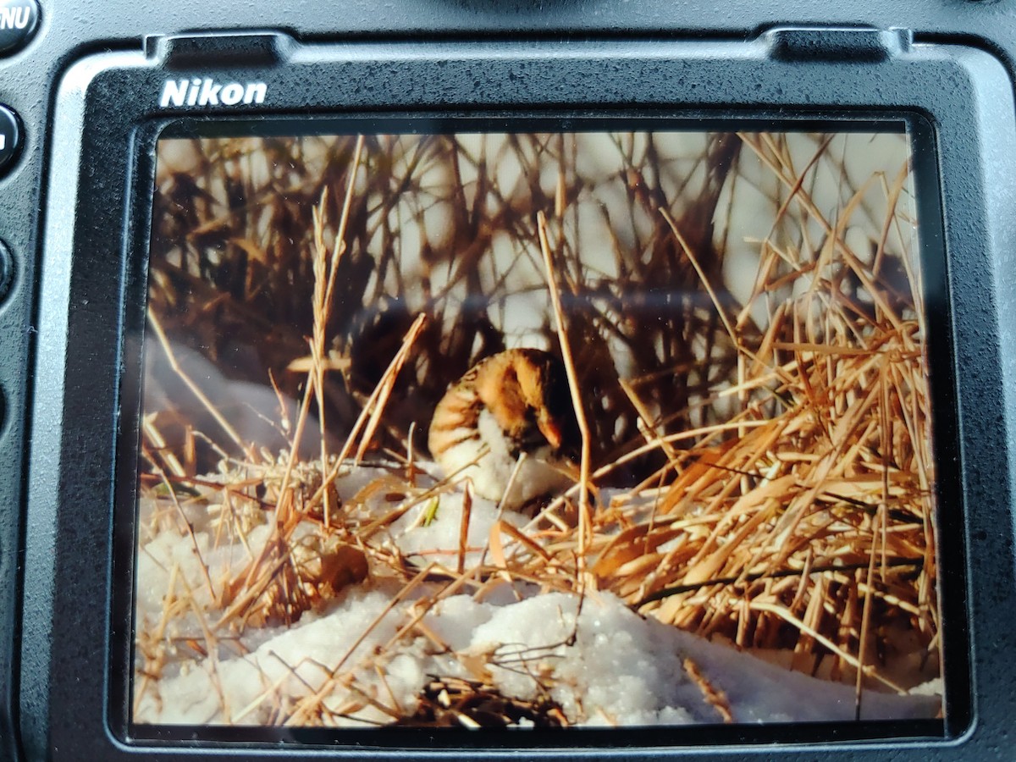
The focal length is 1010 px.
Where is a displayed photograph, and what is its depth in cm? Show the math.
Location: (533, 431)
Edges: (131, 443), (930, 425)
Size in pixels = sqrt((930 - 131)^2 + (443 - 425)^2) = 799 px
Physical size: about 6.6 cm
Distance from the camera = focal length * physical size / size in pixels = 1010 * 6.6 / 799 = 8.3 cm
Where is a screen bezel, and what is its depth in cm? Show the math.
Location: (560, 124)
Edges: (116, 483), (951, 356)
Size in pixels = sqrt((951 - 116)^2 + (483 - 356)^2) = 845 px
Physical size: about 7.0 cm
Distance from the camera = focal length * physical size / size in pixels = 1010 * 7.0 / 845 = 8.4 cm
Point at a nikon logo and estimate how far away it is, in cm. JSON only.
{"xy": [210, 92], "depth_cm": 8.5}
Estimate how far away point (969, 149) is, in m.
0.084
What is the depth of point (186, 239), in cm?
8.5
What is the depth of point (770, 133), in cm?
8.4
